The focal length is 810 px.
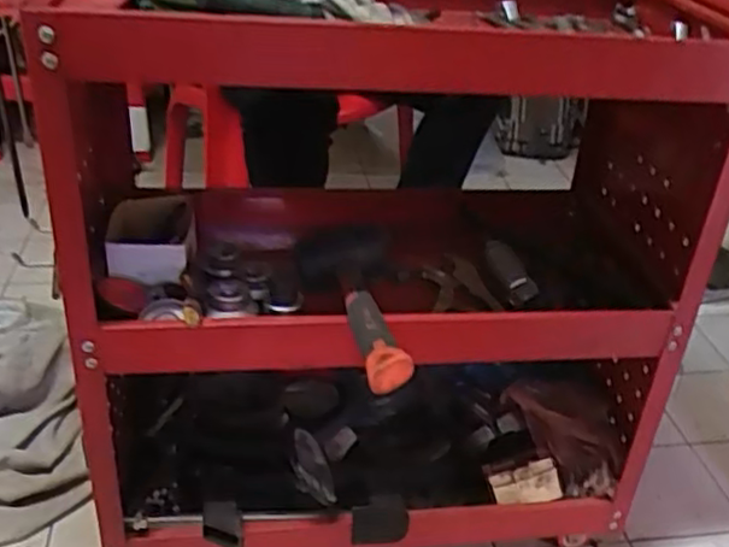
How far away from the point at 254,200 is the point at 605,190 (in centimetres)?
50.4

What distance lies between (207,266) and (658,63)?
509mm

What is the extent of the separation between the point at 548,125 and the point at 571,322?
1621 millimetres

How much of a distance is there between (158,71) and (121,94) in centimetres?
48.5

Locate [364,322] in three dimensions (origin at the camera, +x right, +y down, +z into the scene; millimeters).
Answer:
(1, 47, 765)

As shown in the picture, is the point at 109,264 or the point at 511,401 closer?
the point at 109,264

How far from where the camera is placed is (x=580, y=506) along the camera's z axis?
102.7 cm

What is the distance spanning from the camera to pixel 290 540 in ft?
3.155

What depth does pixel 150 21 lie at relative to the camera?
612 millimetres

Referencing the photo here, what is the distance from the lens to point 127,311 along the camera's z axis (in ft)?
2.754

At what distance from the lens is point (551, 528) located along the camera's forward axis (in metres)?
1.025

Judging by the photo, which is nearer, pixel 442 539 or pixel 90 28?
pixel 90 28

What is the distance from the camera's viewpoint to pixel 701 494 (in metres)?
1.202

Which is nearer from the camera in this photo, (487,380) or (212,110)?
(487,380)

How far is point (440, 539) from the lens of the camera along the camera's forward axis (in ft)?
3.322

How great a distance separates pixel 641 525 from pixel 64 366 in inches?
35.39

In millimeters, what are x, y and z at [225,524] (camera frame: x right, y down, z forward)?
(-155, 283, 899)

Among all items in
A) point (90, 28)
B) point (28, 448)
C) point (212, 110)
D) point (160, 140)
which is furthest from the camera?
point (160, 140)

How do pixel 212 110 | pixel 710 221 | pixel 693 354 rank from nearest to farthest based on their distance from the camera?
pixel 710 221 < pixel 212 110 < pixel 693 354

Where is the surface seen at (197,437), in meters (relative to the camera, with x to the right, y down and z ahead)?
(-0.222, 0.220, 1.078)

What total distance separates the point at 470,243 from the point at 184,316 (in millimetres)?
537

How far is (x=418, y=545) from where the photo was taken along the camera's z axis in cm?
101.6

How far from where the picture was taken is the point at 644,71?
0.729 metres
